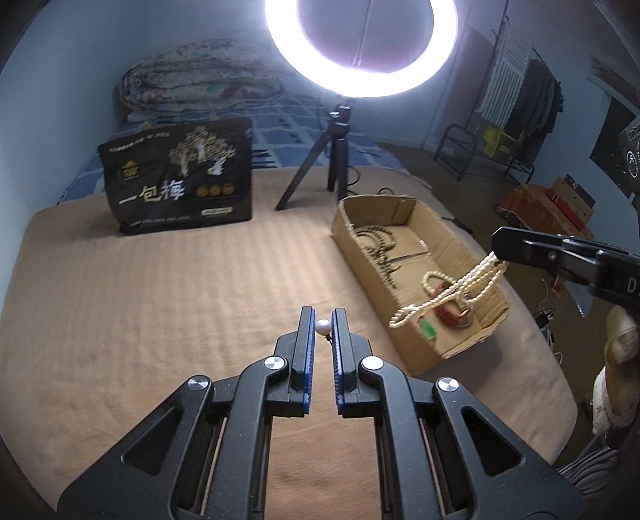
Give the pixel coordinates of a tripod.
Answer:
(334,159)

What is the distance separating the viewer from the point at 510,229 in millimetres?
105

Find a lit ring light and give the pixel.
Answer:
[362,48]

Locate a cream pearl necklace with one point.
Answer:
(452, 289)

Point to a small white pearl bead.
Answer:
(323,326)

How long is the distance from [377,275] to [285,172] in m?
0.332

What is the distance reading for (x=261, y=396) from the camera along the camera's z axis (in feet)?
0.204

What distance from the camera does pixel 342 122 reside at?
1.052 ft

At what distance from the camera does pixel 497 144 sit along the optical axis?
1561mm

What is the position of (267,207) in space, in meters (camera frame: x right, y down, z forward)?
(-0.092, -0.077, 0.416)

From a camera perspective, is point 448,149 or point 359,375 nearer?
point 359,375

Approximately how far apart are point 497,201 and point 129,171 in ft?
7.105

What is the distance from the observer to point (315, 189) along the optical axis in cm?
48.5

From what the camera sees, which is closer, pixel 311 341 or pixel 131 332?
pixel 311 341

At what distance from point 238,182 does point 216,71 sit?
76.6cm

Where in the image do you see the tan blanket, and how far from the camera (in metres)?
(159, 320), 0.236 metres

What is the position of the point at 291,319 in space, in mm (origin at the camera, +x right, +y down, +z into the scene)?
(-34, 78, 276)

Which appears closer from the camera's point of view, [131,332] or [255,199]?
[131,332]

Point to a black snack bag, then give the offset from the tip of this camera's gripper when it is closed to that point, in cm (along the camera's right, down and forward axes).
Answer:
(178, 185), offset (-21.0, -13.3, 18.0)

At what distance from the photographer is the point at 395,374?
0.072 meters

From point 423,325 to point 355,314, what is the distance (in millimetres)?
90

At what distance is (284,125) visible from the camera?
784 millimetres

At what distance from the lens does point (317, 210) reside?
435mm
